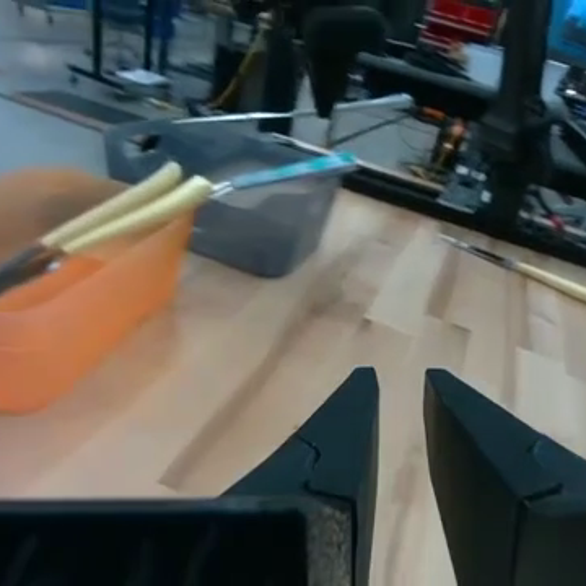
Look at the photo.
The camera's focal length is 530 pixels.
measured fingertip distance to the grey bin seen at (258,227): 0.356 metres
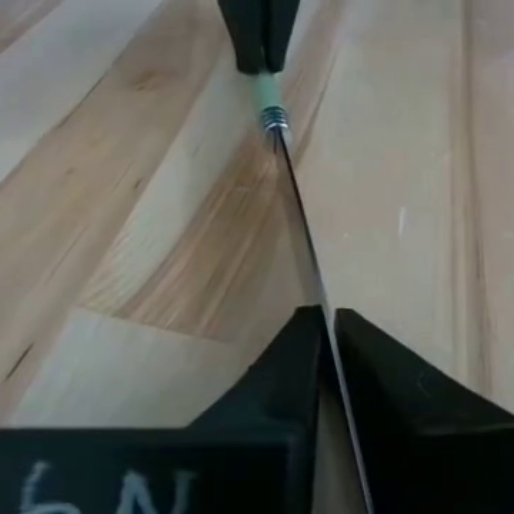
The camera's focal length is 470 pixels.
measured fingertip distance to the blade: 0.019 metres
